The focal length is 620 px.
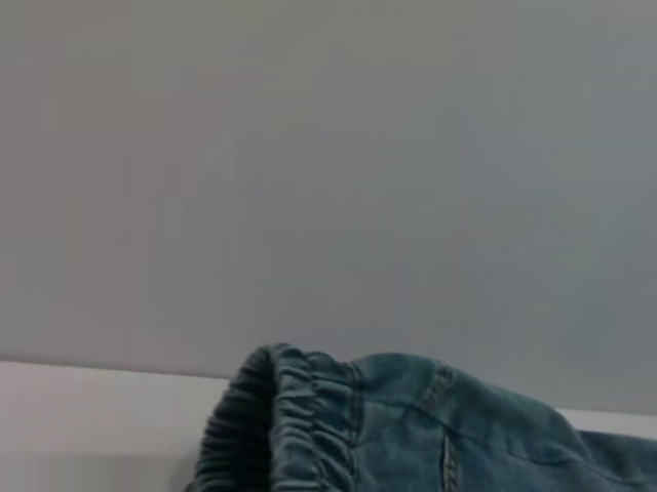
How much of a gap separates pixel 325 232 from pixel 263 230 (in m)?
0.03

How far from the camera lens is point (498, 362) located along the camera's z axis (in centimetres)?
42.7

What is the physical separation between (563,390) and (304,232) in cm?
25.0

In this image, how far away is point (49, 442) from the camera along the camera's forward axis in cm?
29.6

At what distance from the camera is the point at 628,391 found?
47.7 cm

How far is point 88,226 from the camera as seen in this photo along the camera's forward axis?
30.1 centimetres

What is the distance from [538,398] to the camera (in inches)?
18.07

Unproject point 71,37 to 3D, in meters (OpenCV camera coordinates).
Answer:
(-0.102, -0.087, 0.257)

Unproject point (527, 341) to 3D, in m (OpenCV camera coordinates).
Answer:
(0.137, 0.062, 0.422)

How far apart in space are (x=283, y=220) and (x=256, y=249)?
0.02 meters

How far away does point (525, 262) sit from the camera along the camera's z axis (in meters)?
0.38

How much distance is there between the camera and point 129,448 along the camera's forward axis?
310 millimetres

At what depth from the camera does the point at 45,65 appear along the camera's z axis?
0.854ft

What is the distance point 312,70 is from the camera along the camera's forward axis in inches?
11.39

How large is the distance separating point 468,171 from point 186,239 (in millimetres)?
154

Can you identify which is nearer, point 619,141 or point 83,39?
point 83,39

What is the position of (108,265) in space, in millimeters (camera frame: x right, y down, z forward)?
(-107, 8, 316)

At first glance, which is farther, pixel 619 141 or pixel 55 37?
pixel 619 141

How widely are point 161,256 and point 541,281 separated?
9.13 inches

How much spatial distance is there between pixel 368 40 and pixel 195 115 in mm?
86
